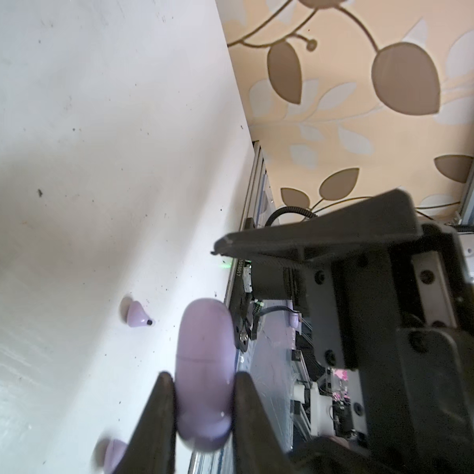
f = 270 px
The estimated width of the lavender charging case at pixel [205, 348] is 0.7 in.
The lavender charging case at pixel [205, 348] lies at roughly 3.3 in from the camera.
